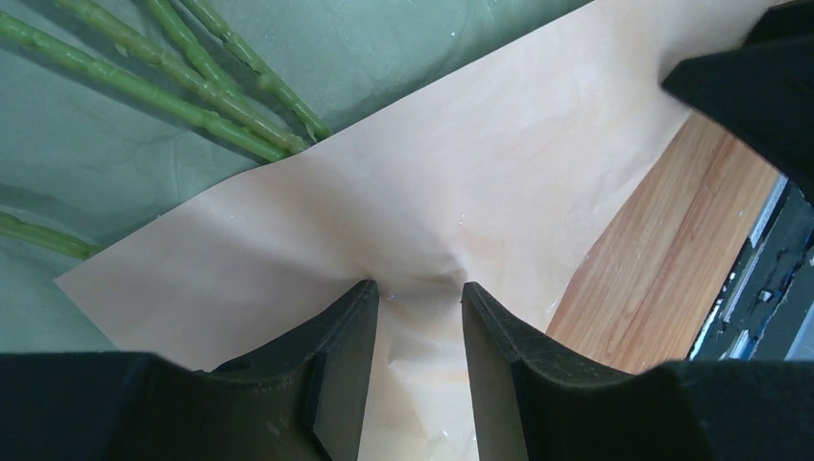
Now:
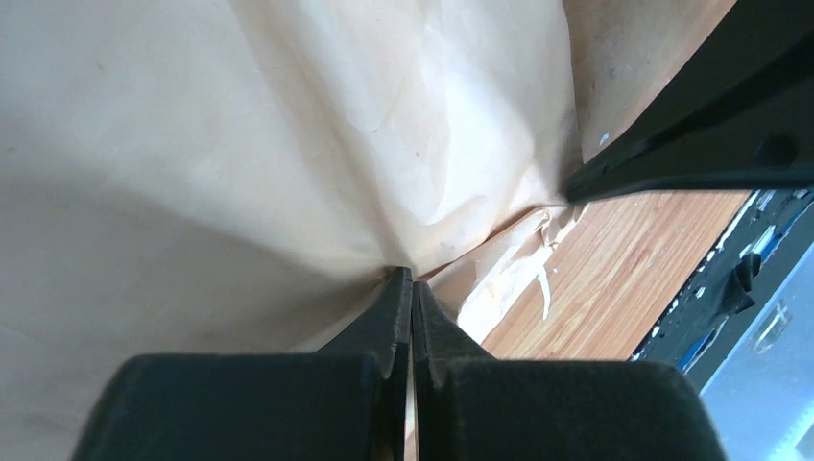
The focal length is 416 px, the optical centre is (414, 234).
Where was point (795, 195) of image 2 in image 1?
[760, 299]
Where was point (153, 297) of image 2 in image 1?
out of view
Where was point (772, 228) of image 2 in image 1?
[745, 333]
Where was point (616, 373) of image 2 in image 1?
on the gripper
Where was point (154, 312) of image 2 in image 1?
out of view
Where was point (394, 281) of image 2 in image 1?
on the gripper
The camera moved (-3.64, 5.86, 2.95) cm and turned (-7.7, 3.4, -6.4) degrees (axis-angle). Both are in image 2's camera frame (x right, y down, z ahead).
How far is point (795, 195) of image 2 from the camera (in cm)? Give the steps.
In image 1: (760, 299)
Lens distortion: small
With the camera's turn undone = (760, 299) rotated by (7.7, -3.4, 6.4) degrees = (709, 275)
Shift in x = 709 - 795 = -86 px
Pixels from centre = 709 - 414 = 295 px
Depth = (focal length × move right - pixels from centre × move ahead) / shift = (416 × (-3.64) - 295 × 2.95) / (-86) = (-1514.24 - 870.25) / (-86) = -2384.49 / (-86) = 27.7 cm
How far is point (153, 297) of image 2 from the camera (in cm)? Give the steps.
In image 1: out of view, so can't triangulate
Depth by eye ≈ 11.3 cm
